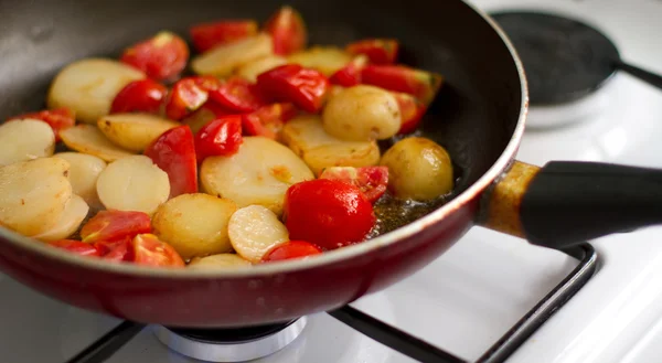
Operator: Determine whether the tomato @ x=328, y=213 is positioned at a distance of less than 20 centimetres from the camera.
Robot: No.
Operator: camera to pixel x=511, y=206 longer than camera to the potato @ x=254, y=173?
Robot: No.
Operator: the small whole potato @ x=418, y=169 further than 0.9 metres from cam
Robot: No.
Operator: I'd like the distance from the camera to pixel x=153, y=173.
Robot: 50.8 centimetres.
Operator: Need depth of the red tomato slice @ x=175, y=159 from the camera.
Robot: 51.3 centimetres.
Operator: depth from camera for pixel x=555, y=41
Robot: 64.6 centimetres.
